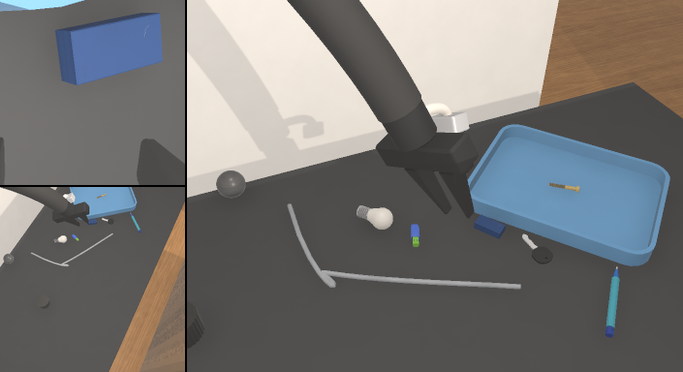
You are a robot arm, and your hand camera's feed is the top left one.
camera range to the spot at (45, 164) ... 0.139 metres
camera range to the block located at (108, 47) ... 0.131 metres
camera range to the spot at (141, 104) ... 0.161 metres
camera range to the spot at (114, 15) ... 0.144 metres
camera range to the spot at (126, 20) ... 0.134 metres
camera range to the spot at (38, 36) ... 0.128 metres
